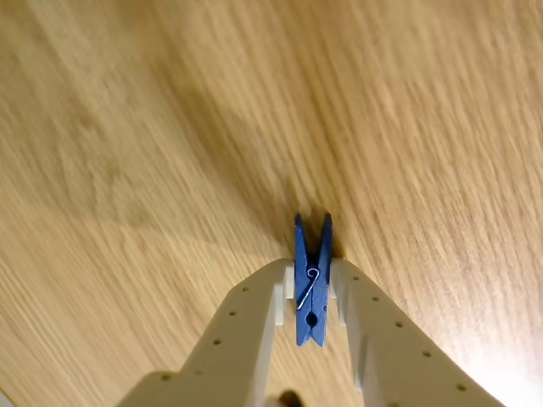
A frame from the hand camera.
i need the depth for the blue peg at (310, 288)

approximately 12.7 centimetres

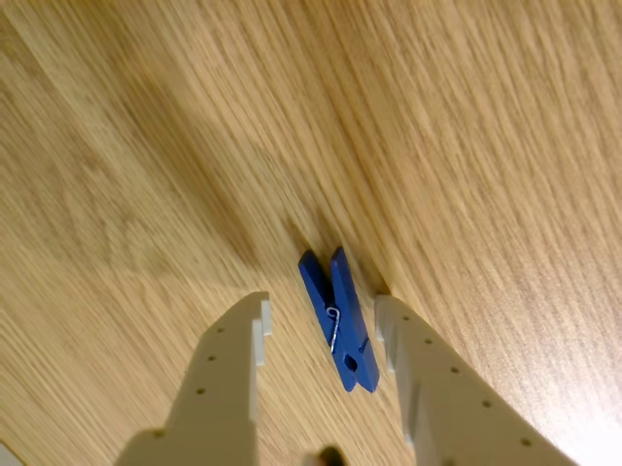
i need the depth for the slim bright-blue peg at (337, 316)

approximately 13.4 centimetres

